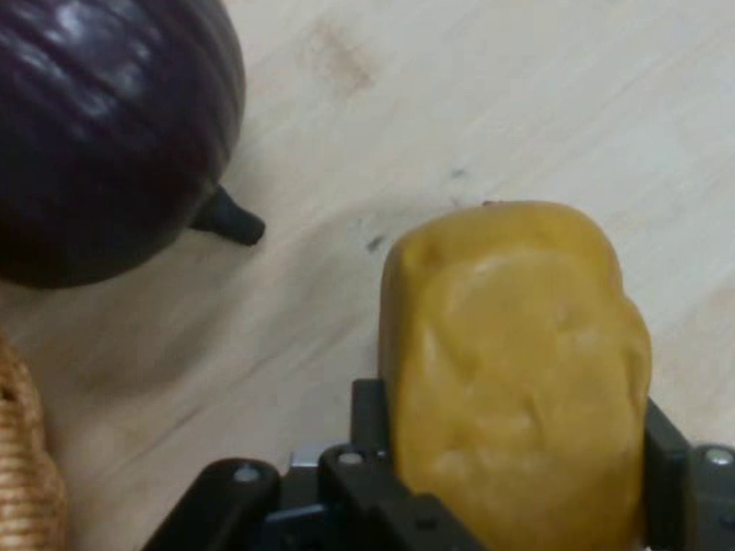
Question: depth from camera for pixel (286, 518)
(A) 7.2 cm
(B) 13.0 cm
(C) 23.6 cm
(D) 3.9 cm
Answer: (B) 13.0 cm

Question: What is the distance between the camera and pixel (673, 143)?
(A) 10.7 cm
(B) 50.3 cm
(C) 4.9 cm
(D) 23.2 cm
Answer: (D) 23.2 cm

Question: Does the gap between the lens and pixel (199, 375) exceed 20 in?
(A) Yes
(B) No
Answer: (B) No

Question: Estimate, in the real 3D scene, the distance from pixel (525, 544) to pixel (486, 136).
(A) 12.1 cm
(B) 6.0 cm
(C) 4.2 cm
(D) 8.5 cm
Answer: (A) 12.1 cm

